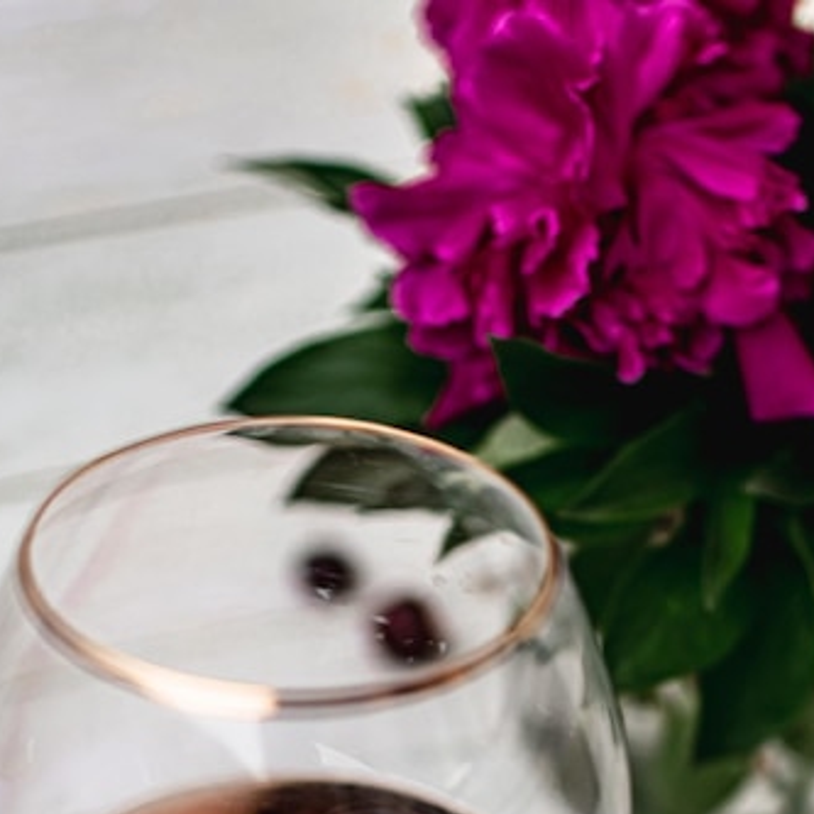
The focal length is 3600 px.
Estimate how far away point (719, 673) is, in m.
0.76
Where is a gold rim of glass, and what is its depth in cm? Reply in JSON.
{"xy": [248, 690], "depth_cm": 55.7}
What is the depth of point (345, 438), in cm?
61.9
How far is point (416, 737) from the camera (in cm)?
57.5
